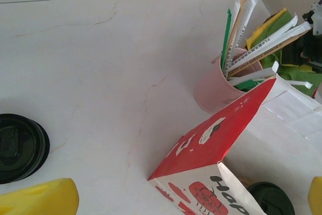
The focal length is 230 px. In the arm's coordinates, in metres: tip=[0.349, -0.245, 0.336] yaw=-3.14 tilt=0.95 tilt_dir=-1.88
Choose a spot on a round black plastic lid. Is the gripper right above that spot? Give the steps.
Round black plastic lid: pixel (17, 147)
Going straight down, the gripper lands at: (113, 206)
Offset right in the picture ≈ -0.139 m
Offset up in the picture ≈ 0.071 m
Picture right, in the arm's axes = (cos(yaw), sin(yaw)) = (cos(-3.14), sin(-3.14)) = (-1.000, -0.002)
Picture up, in the arm's axes = (-sin(yaw), cos(yaw)) = (0.002, -1.000)
Move = offset right * picture right + offset up * picture up = -0.139 * (-1.000, -0.002) + 0.071 * (0.002, -1.000) = (0.139, -0.071) m
Goal = tip + move = (0.349, -0.245) + (0.139, -0.071) = (0.488, -0.316) m
Length of the move = sqrt(0.139^2 + (-0.071)^2) = 0.156 m
Lined up (within 0.02 m)? 0.156 >= 0.02, so no
